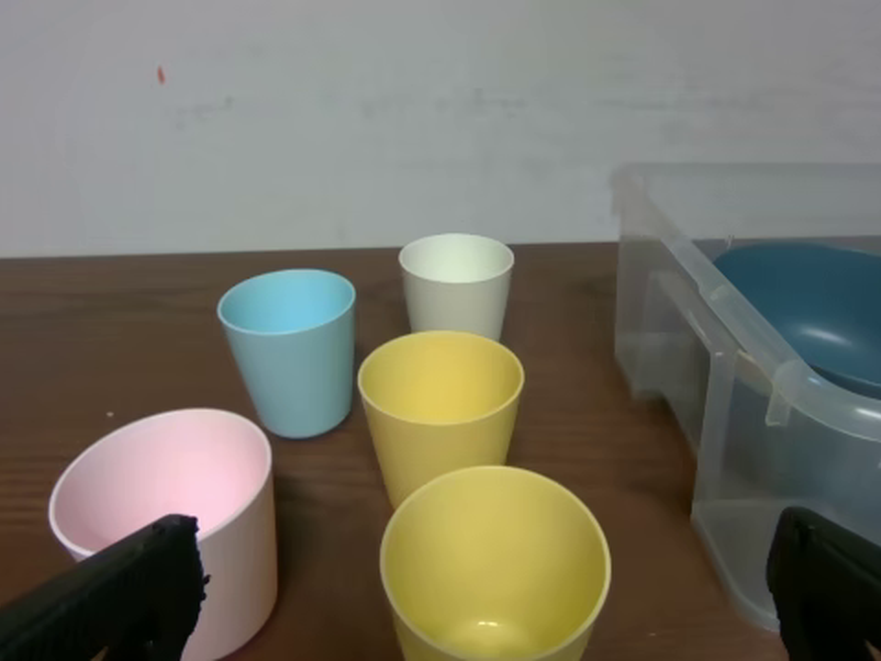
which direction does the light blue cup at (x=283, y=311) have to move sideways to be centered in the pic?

right

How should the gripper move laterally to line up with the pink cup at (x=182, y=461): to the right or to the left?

left

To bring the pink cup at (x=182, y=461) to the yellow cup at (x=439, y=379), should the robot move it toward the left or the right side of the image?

right

